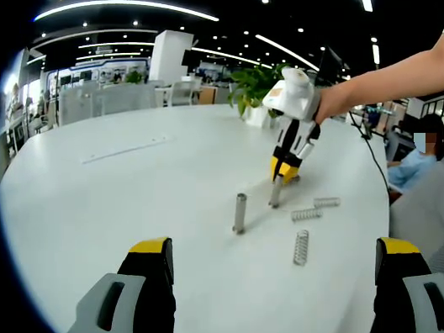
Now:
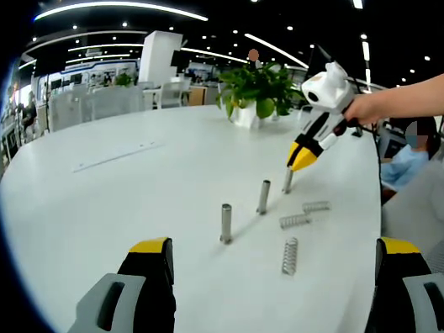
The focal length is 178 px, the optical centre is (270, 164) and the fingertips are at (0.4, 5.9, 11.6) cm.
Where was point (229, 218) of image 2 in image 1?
[244, 208]
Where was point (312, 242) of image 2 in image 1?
[322, 235]
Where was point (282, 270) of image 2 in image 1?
[293, 261]
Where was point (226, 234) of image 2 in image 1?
[239, 224]
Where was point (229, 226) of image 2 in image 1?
[242, 216]
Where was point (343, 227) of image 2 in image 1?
[352, 222]
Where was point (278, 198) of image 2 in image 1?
[290, 193]
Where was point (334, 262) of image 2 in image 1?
[343, 255]
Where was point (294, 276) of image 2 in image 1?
[305, 267]
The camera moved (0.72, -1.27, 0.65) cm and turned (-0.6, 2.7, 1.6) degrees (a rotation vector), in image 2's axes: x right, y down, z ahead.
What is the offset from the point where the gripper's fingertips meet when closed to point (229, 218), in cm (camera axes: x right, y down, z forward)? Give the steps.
In image 1: (244, 208)
Lens distortion: too large to triangulate
Depth by eye ≈ 19.5 cm
Right of the camera ≈ -4.6 cm
Down from the camera ≈ 6.1 cm
Offset = (right, down, depth) − fingertips = (-4.6, 6.1, 19.5) − (0.4, 5.9, 11.6) = (-5.0, 0.2, 7.9) cm
Between the fingers? no
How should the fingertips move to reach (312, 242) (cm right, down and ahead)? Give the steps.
In image 1: (322, 235)
Lens distortion: too large to triangulate
Depth by eye ≈ 23.6 cm
Right of the camera ≈ 6.1 cm
Down from the camera ≈ 11.3 cm
Offset = (right, down, depth) − fingertips = (6.1, 11.3, 23.6) − (0.4, 5.9, 11.6) = (5.7, 5.4, 12.0) cm
Between the fingers? no
